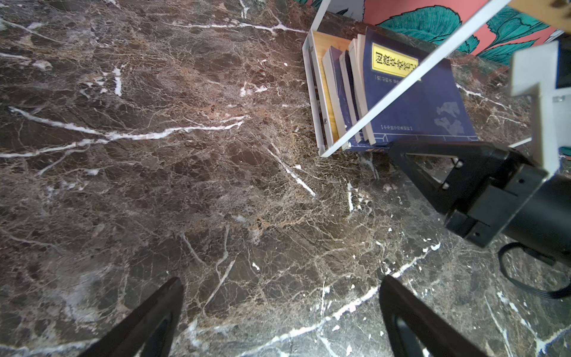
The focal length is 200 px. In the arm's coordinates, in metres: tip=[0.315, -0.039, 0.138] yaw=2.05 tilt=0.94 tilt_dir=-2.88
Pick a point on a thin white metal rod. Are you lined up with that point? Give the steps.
Thin white metal rod: at (484, 12)
Spot straight below the gripper: (243, 281)
Offset right in the image ≈ 0.104 m
Offset up in the image ≈ 0.132 m
Image right, in the arm's axes = (cos(yaw), sin(yaw)) = (cos(2.05), sin(2.05)) = (-0.461, 0.887)
Image up, in the arm's axes = (-sin(yaw), cos(yaw)) = (-0.887, -0.461)
Move = offset right × image right + offset up × image up = 0.104 × (-0.461, 0.887) + 0.132 × (-0.887, -0.461) = (-0.165, 0.031) m
Goal = tip + move = (0.315, -0.039) + (-0.165, 0.031) = (0.150, -0.008) m
Distance to move = √((-0.165)² + 0.031²) = 0.168 m
Lined up (within 0.02 m)? 0.168 ≥ 0.02, so no
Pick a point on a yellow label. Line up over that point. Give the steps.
Yellow label: at (391, 62)
Spot straight below the gripper: (243, 281)
Offset right in the image ≈ 0.161 m
Offset up in the image ≈ 0.234 m
Image right, in the arm's axes = (cos(yaw), sin(yaw)) = (cos(2.05), sin(2.05)) = (-0.461, 0.887)
Image up, in the arm's axes = (-sin(yaw), cos(yaw)) = (-0.887, -0.461)
Move = offset right × image right + offset up × image up = 0.161 × (-0.461, 0.887) + 0.234 × (-0.887, -0.461) = (-0.282, 0.035) m
Goal = tip + move = (0.315, -0.039) + (-0.282, 0.035) = (0.033, -0.004) m
Distance to move = √((-0.282)² + 0.035²) = 0.284 m
Lined up before the move (within 0.02 m)? 0.284 ≥ 0.02, so no
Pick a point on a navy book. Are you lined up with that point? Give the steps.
Navy book: at (427, 115)
Spot straight below the gripper: (243, 281)
Offset right in the image ≈ 0.220 m
Offset up in the image ≈ 0.181 m
Image right, in the arm's axes = (cos(yaw), sin(yaw)) = (cos(2.05), sin(2.05)) = (-0.461, 0.887)
Image up, in the arm's axes = (-sin(yaw), cos(yaw)) = (-0.887, -0.461)
Move = offset right × image right + offset up × image up = 0.220 × (-0.461, 0.887) + 0.181 × (-0.887, -0.461) = (-0.262, 0.112) m
Goal = tip + move = (0.315, -0.039) + (-0.262, 0.112) = (0.053, 0.073) m
Distance to move = √((-0.262)² + 0.112²) = 0.285 m
Lined up (within 0.02 m)? 0.285 ≥ 0.02, so no
